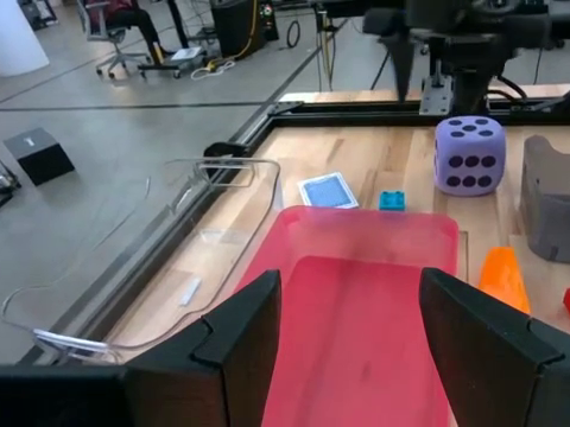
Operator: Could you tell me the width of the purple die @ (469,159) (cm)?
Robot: ~8.0 centimeters
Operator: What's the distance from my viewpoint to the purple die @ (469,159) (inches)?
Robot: ~18.1 inches
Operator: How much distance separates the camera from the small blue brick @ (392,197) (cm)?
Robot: ~49.1 centimeters
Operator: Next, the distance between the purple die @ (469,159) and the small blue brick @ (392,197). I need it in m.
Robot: ~0.102 meters
